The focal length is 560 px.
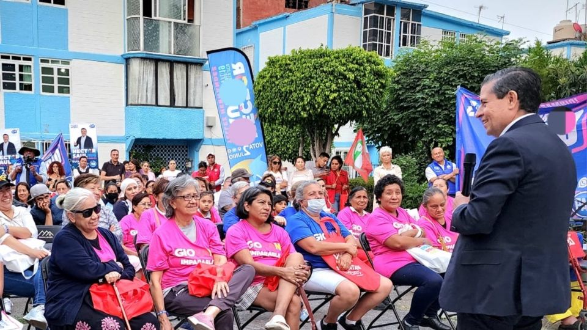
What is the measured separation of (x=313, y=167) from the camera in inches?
504

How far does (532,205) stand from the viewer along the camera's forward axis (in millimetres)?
2561

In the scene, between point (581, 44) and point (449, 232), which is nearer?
point (449, 232)

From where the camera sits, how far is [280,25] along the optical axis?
992 inches

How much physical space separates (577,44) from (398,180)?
27994 millimetres

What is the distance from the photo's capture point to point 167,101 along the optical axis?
20578mm

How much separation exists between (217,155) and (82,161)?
9.77 metres

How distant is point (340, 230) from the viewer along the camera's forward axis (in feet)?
17.9

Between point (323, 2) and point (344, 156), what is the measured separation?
9.29 m

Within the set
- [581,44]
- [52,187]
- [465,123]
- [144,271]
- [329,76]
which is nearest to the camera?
[144,271]

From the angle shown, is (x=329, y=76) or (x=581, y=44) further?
(x=581, y=44)

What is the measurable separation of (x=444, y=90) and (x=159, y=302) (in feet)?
38.9

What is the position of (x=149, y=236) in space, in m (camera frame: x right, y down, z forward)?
(-1.32, 0.65, 5.14)

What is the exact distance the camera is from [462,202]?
9.08 ft

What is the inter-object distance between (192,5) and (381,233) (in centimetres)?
1783

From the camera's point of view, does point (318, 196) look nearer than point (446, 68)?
Yes

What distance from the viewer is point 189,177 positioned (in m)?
4.72

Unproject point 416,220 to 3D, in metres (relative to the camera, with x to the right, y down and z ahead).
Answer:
(1.28, 0.58, 5.82)

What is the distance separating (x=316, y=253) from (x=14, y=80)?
649 inches

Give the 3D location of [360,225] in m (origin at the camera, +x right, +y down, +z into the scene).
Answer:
(0.77, 0.70, 6.46)

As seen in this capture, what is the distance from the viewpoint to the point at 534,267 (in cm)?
258

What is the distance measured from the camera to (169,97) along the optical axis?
67.6 feet

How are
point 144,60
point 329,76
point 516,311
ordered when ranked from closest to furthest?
point 516,311
point 329,76
point 144,60
